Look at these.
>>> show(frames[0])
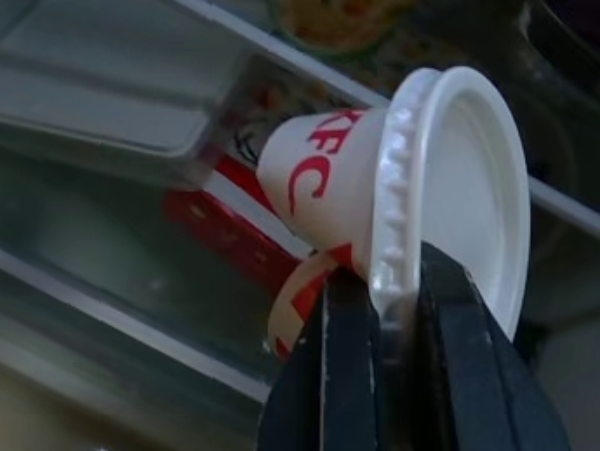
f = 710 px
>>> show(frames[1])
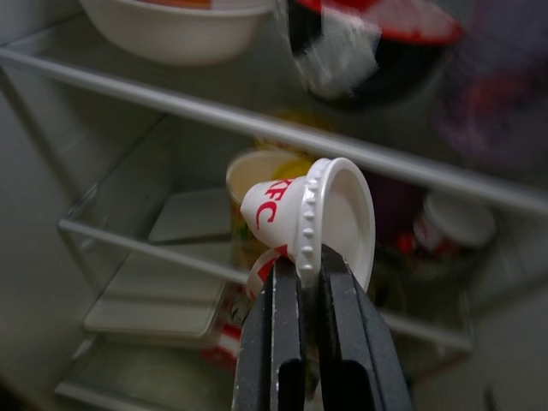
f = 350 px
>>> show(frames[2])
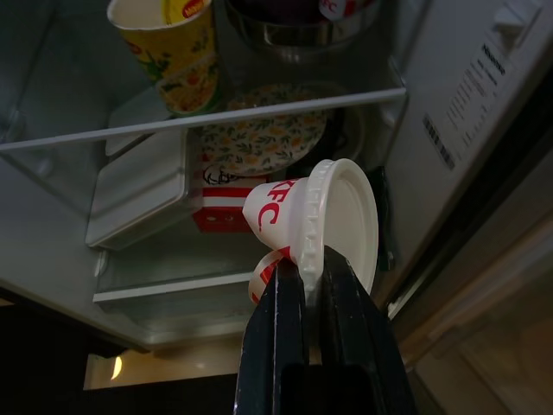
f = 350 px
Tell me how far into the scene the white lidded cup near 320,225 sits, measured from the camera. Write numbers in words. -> Nine centimetres.
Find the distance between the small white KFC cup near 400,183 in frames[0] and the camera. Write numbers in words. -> Nine centimetres.
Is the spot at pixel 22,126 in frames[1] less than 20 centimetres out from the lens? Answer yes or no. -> No.
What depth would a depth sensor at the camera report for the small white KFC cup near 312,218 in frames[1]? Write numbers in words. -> Nine centimetres.
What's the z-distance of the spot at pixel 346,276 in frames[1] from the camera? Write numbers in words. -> Eight centimetres.
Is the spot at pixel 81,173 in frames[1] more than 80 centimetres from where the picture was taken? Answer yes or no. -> No.
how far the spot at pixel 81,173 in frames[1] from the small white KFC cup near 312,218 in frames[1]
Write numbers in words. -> Thirty-nine centimetres.
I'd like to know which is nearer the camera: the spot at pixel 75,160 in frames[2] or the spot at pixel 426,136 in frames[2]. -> The spot at pixel 426,136 in frames[2].
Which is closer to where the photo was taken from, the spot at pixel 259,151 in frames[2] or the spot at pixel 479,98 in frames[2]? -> The spot at pixel 479,98 in frames[2].
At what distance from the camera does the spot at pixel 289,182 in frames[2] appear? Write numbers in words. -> Twelve centimetres.
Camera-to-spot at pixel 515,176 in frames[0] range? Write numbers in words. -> Fifteen centimetres.
